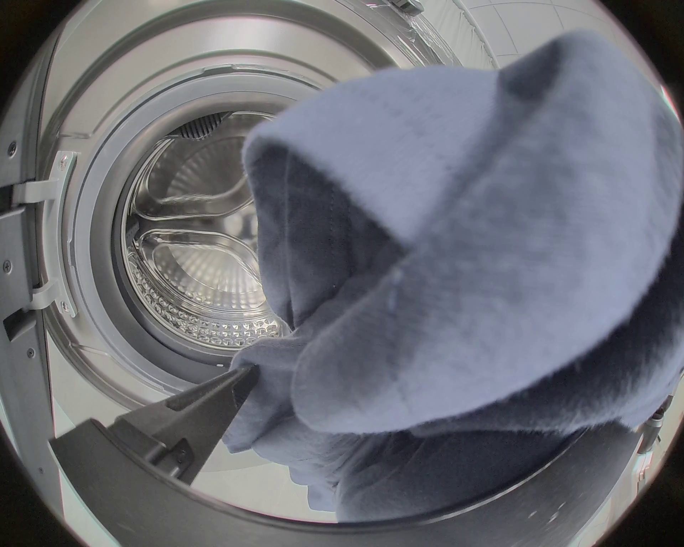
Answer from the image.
> What is the distance between the camera and the point at x=221, y=196? Give it in m. Roughly is fine.
Approx. 0.32 m
> From this vantage point, how far off is the point at x=213, y=181? Give it in m. Roughly is fine.
Approx. 0.30 m
> Camera distance of the point at x=250, y=311? Give it in m. Roughly is fine.
Approx. 0.44 m
> How far off is the point at x=197, y=371 from whoever took this picture? Give it in m. Roughly is fine.
Approx. 0.17 m
